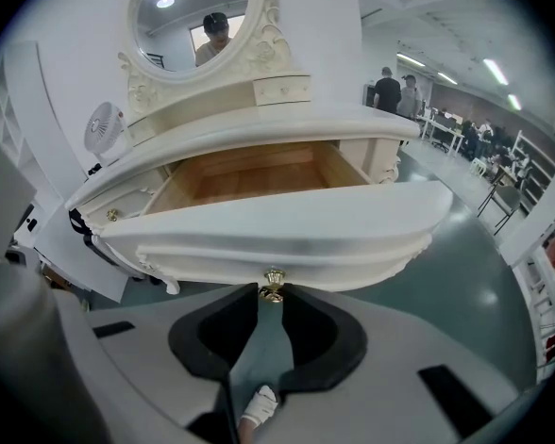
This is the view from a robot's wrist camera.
(1) Of the spot at pixel (312, 92) and the spot at pixel (293, 297), which is a longer way from the camera? Use a full sentence.
Solution: Of the spot at pixel (312, 92) and the spot at pixel (293, 297), the one farther from the camera is the spot at pixel (312, 92).
(2) Report the depth value at the spot at pixel (207, 269). Use centimetres. Round it. Use a full sentence.
Solution: The spot at pixel (207, 269) appears at a camera distance of 13 centimeters.
(3) How far back from the lens is the spot at pixel (288, 161), in centimetres? Round it. Use a full sentence.
Solution: Seen from the camera, the spot at pixel (288, 161) lies at a depth of 34 centimeters.
